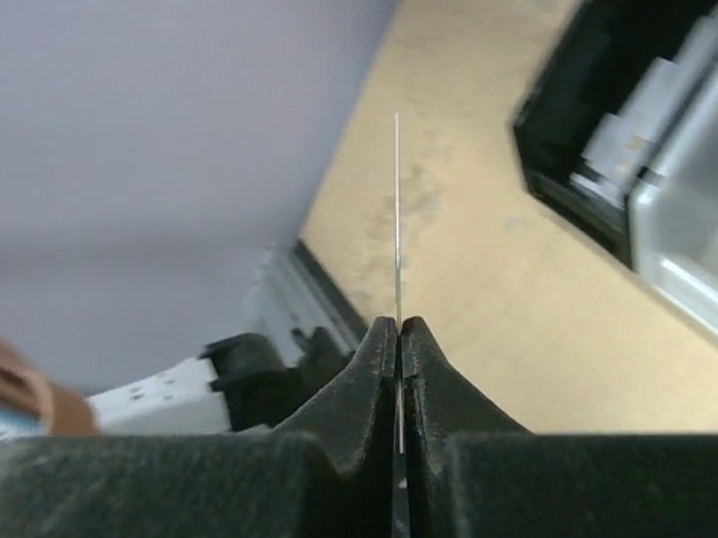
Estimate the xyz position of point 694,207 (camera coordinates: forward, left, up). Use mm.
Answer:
(316, -187, 35)

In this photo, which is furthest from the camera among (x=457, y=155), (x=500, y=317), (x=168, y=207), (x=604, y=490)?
(x=168, y=207)

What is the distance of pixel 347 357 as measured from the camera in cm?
65.9

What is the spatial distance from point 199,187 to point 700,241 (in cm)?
60.1

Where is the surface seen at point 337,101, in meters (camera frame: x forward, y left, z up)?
(0.775, 0.028, 0.219)

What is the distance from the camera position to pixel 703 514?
0.100 ft

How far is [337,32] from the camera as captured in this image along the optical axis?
72.9cm

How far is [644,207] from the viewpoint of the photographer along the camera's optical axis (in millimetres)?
307

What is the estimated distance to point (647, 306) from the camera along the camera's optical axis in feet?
1.236

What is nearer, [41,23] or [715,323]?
[715,323]

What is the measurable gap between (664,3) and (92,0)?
0.548 metres

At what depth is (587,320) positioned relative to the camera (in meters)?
0.414

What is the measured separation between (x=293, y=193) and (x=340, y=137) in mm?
100

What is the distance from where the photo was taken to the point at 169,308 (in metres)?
0.842

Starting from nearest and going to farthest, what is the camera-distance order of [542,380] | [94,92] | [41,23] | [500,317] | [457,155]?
1. [542,380]
2. [500,317]
3. [457,155]
4. [41,23]
5. [94,92]

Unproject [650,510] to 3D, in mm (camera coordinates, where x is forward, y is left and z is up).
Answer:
(31, -16, -13)

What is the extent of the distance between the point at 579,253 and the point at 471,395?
14.57 inches

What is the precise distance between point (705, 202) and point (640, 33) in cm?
14.2

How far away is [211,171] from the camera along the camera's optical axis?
2.510 ft

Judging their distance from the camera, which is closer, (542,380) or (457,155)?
(542,380)

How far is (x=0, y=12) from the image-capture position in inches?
23.54

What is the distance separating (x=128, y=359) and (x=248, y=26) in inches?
18.93
